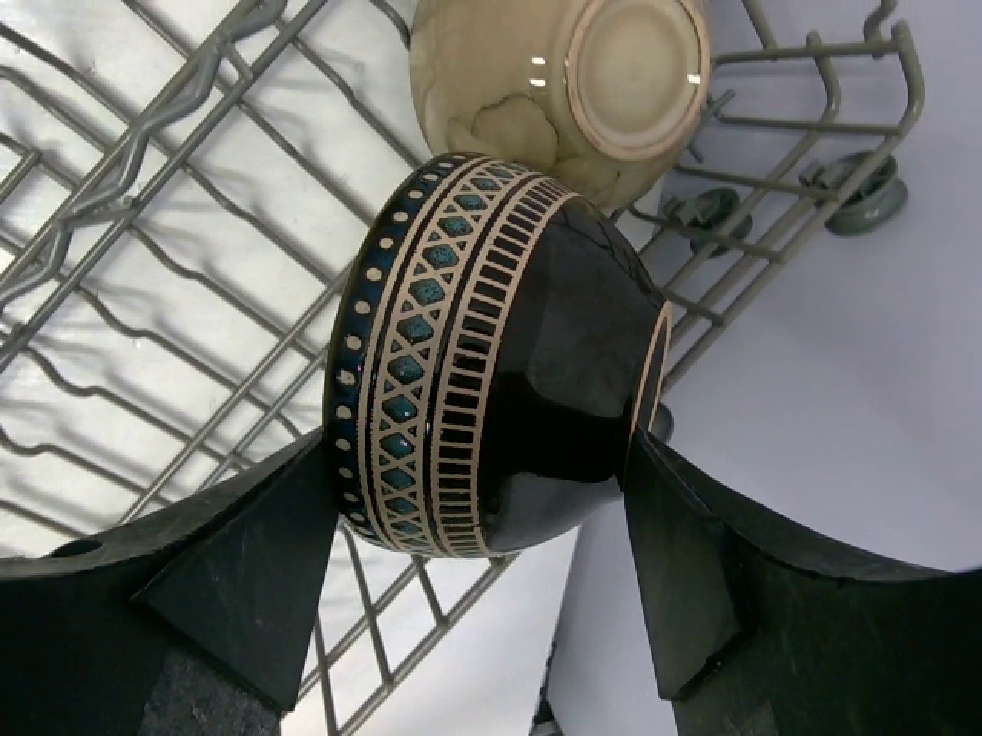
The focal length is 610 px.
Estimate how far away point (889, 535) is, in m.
0.224
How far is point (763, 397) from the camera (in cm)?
27.7
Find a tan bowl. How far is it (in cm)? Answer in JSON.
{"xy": [585, 91], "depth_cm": 18.1}
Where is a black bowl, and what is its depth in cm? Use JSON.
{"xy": [499, 345], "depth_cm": 11.5}
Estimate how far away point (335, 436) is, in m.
0.122
